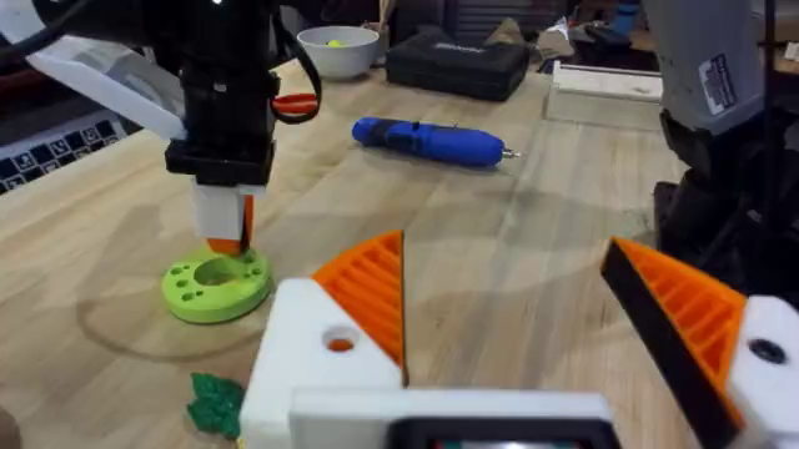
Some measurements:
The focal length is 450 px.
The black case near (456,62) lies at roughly 77 cm from the camera.
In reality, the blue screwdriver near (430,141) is 4 cm wide.
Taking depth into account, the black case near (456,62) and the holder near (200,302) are 59 cm apart.
